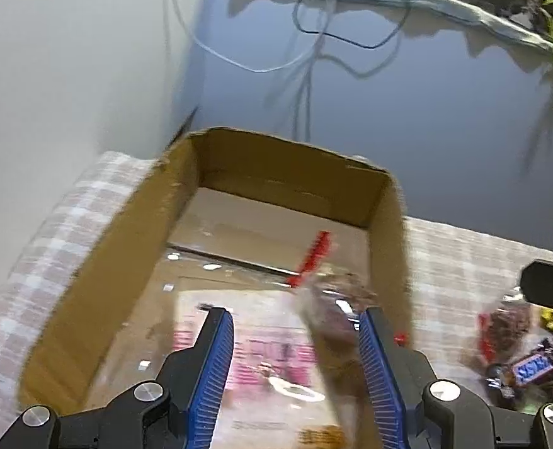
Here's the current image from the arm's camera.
[INFO] the point at (250, 391) z distance from camera (cm): 16.6
[INFO] the point at (440, 382) to the point at (250, 391) dist (cm): 11.0
[INFO] the point at (5, 55) range from camera (cm): 18.6
[INFO] more remote of the point at (288, 149) and the point at (274, 93): point at (274, 93)
